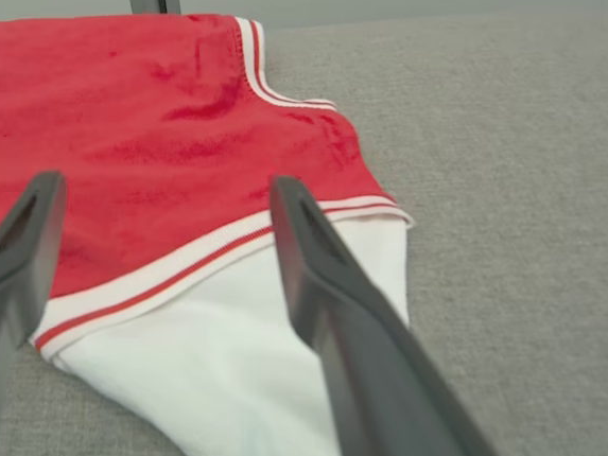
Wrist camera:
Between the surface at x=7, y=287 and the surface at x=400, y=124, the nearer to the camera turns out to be the surface at x=7, y=287.
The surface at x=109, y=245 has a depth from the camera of 0.198 metres.
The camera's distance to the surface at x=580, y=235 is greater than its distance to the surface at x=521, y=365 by 0.041 metres.
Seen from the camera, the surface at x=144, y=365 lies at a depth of 0.170 metres.
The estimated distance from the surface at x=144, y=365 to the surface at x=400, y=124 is 0.182 metres.
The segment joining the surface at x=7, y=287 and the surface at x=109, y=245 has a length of 0.129 metres.
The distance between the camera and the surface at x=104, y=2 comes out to 0.601 metres.
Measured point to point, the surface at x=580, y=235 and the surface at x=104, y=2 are 0.586 metres apart.
